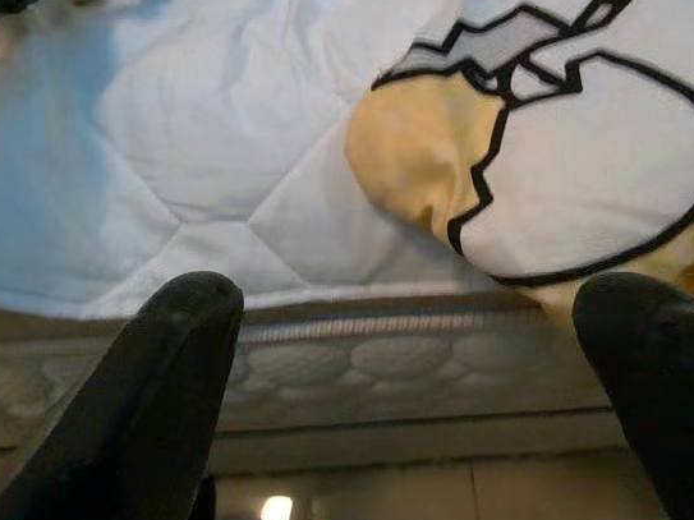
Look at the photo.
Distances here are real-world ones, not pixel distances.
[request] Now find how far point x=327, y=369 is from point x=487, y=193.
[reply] 7.4 inches
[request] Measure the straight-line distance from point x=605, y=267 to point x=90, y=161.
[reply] 10.4 inches
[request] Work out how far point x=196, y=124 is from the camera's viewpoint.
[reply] 11.3 inches
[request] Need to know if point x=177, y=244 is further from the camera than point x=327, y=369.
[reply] no
